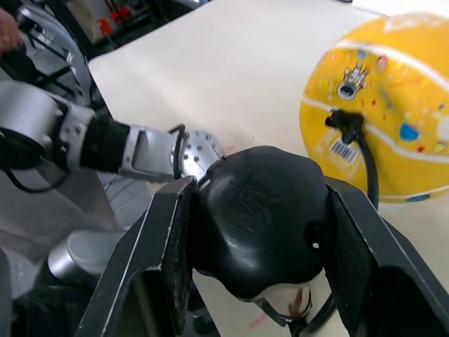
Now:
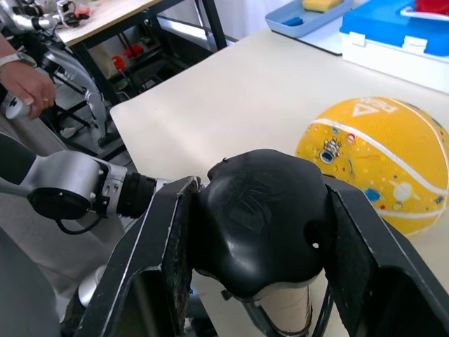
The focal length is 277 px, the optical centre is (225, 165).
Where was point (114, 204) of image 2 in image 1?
[76, 152]
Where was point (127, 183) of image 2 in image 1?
[93, 127]
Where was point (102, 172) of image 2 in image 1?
[60, 112]
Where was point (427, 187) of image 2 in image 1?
out of view
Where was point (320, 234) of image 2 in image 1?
on the gripper
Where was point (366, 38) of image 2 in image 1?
out of view
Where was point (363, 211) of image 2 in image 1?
on the gripper
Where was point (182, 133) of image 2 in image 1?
[169, 85]
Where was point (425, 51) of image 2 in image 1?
out of view
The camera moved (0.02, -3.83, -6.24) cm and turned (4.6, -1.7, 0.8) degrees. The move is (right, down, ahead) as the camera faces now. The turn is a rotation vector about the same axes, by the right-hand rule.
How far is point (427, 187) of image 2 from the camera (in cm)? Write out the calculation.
In image 1: out of view, so can't triangulate
Depth by eye ≈ 25.7 cm
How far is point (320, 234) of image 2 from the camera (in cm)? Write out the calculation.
In image 1: it moves with the camera, so can't triangulate
Depth by eye ≈ 7.3 cm
